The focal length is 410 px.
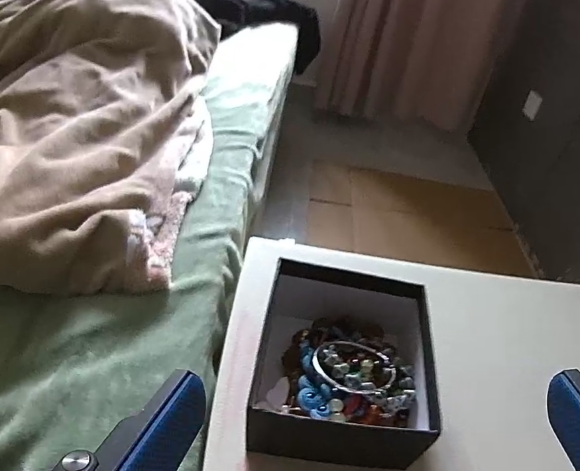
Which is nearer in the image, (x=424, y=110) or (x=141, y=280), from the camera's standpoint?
(x=141, y=280)

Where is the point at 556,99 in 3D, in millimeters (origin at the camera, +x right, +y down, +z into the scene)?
(797, -438, 1030)

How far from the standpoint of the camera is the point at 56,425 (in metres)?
0.22

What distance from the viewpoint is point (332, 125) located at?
160.0cm

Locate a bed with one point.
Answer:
(1, 363)

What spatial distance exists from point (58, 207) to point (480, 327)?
36.4 centimetres

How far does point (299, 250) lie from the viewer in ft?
1.22

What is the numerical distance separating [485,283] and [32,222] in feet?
1.31

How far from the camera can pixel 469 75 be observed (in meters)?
1.42

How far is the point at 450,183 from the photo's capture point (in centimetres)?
138.3

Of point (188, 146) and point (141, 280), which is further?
point (188, 146)

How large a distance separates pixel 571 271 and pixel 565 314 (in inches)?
28.23

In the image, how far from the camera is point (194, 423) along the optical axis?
102mm

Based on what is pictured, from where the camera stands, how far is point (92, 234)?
0.998 ft

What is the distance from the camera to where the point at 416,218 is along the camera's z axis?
119.1 cm

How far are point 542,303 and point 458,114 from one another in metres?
1.40

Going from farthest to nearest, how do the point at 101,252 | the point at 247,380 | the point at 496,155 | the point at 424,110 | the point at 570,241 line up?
the point at 424,110, the point at 496,155, the point at 570,241, the point at 101,252, the point at 247,380

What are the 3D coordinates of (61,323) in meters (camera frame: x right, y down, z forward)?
(-0.178, 0.063, 0.276)
